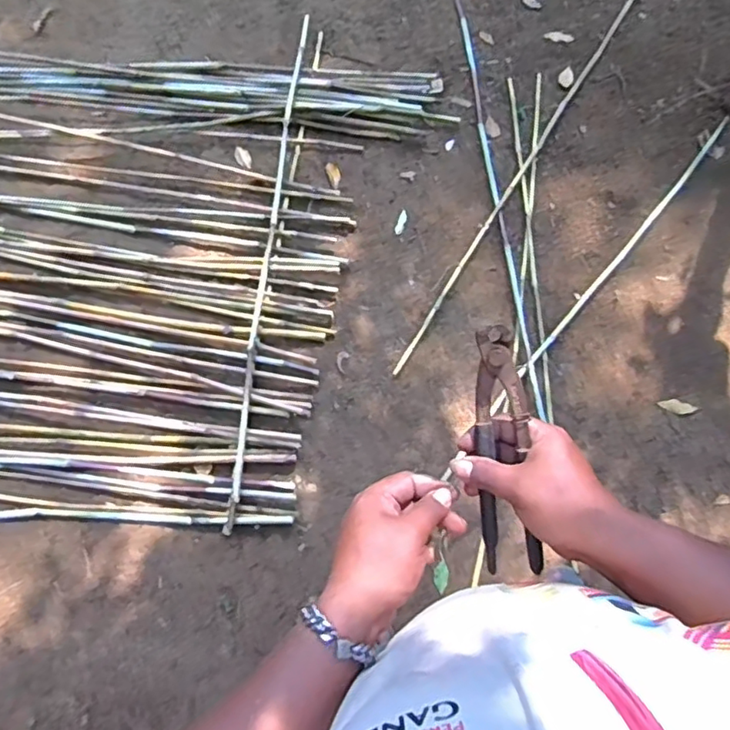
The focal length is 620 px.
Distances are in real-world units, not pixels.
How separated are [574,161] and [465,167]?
33.3 centimetres

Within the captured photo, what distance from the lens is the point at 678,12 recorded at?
6.710ft

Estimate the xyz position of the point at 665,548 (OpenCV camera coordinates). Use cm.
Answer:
(20.9, 12.8, 42.9)

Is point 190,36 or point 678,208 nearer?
point 678,208

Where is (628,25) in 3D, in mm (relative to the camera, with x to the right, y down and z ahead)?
(860, -1108, 2007)

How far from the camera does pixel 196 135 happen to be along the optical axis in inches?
72.18

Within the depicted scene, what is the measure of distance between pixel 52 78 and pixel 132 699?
174.7cm

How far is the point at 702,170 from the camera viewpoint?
1739 mm

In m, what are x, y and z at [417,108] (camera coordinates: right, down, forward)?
(0.161, -0.780, 1.877)

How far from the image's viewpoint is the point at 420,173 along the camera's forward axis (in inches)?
70.92

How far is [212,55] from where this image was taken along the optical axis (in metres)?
1.998

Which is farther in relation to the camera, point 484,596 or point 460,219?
point 460,219

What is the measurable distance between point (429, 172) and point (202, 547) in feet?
3.919

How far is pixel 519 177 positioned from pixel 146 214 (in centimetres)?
106.0

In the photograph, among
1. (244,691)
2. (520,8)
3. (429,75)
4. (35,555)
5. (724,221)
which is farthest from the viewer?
(520,8)

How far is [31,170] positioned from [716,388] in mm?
1950

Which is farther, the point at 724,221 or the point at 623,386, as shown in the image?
the point at 724,221

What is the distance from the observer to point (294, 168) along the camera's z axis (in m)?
1.777

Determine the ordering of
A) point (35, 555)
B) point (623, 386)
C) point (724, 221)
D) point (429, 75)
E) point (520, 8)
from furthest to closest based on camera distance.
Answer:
1. point (520, 8)
2. point (429, 75)
3. point (724, 221)
4. point (623, 386)
5. point (35, 555)

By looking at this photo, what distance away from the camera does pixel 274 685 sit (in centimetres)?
39.6

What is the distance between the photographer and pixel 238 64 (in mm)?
1929

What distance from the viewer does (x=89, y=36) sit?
6.635 ft

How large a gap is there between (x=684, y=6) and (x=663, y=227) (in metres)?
0.919
